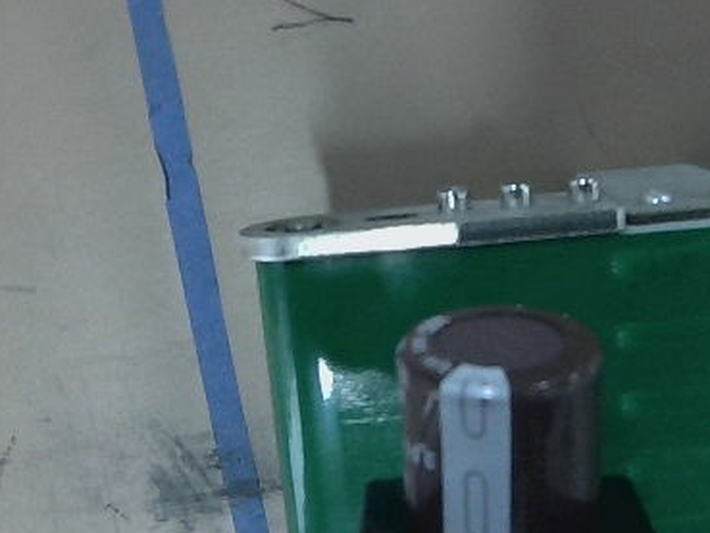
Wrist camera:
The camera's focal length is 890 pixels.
What's the range from the camera to point 406,328? No need to be exact.
Answer: about 8 in
Distance of point 485,83 from the lens? No need to be exact.
Answer: about 10 in
what's the real distance point 406,328 to point 122,318
No need to be exact.
Answer: about 4 in
Distance of point 485,83 relative to point 306,451? No need to be exact.
Answer: about 4 in
What depth would a depth sensor at the camera report for point 8,495? No need to be exact.
Answer: about 11 in
Which has the larger depth value, point 306,451 or point 112,395?
Answer: point 112,395
what is distance between point 699,480 and point 8,495
No need to be exact.
Answer: about 8 in
